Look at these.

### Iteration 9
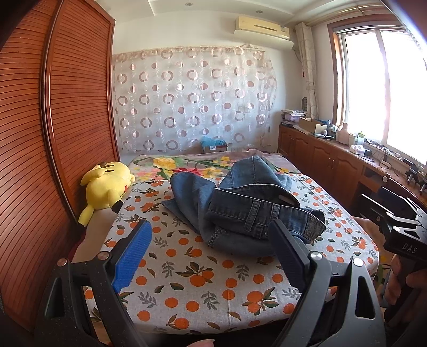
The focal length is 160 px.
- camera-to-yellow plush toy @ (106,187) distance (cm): 66.2

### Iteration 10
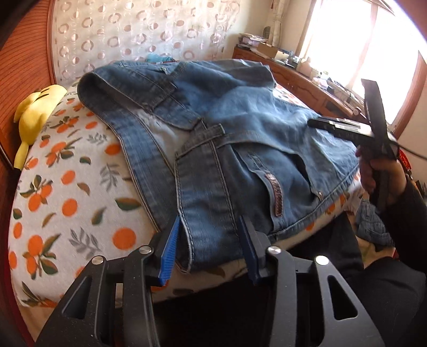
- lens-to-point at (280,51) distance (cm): 125.9
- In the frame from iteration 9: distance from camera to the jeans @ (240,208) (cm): 27.8
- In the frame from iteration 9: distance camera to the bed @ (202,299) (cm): 20.8

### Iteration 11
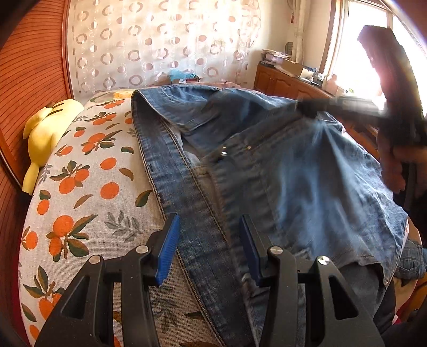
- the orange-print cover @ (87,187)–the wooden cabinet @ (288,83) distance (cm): 190.6
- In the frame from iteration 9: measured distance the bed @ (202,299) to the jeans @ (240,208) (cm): 16.6

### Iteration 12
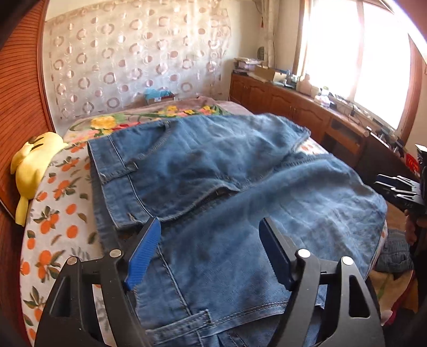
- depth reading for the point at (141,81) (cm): 150.8
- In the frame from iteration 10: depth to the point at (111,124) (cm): 19.0
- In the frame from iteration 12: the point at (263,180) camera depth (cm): 22.8

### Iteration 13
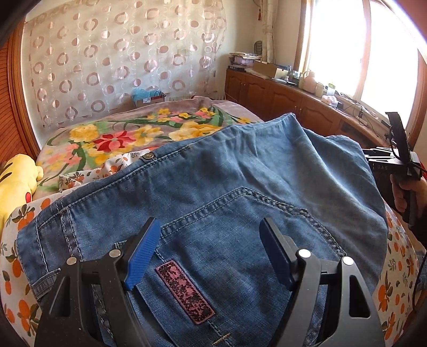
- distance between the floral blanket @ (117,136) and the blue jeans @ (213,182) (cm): 77.4
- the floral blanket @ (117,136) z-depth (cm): 73.3
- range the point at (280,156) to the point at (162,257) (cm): 20.1
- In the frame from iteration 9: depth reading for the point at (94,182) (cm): 64.8

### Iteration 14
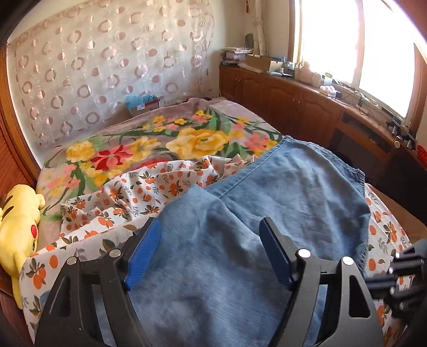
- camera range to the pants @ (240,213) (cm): 18.6
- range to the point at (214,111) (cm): 103.4
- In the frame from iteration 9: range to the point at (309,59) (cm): 146.4
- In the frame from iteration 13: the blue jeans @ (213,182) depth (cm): 17.1
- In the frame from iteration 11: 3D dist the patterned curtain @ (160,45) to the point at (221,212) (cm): 193.1
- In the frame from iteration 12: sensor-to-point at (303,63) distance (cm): 133.7
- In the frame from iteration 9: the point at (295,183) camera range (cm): 52.4
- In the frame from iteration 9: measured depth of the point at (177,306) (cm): 19.4
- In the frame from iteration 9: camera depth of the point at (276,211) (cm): 24.8
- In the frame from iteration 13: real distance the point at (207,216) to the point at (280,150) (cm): 15.9
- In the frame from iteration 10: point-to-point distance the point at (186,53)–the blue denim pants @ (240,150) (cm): 206.9
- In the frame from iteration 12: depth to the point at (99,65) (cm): 113.4
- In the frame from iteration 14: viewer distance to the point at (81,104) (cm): 110.7
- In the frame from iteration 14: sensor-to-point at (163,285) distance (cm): 11.8
